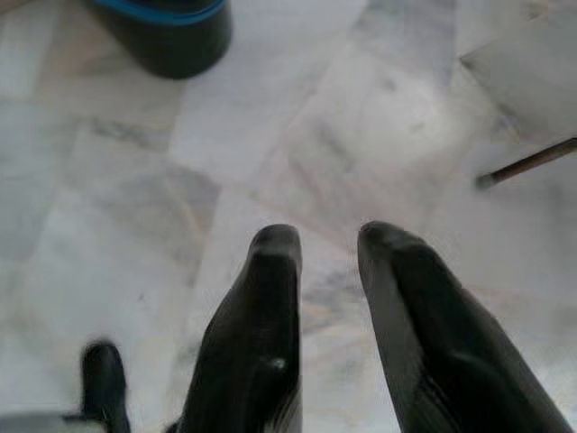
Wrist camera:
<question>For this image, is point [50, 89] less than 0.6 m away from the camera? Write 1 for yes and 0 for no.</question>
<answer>0</answer>
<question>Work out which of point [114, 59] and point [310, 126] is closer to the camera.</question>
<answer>Point [310, 126].</answer>
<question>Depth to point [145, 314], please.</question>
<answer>Depth: 0.66 m.</answer>
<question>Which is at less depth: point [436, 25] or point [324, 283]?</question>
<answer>Point [324, 283], I think.</answer>
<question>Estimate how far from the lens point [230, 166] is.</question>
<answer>Somewhere near 0.71 m.</answer>
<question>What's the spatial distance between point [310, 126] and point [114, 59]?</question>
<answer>roughly 0.50 m</answer>
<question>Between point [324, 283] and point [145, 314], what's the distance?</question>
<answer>0.33 m or so.</answer>
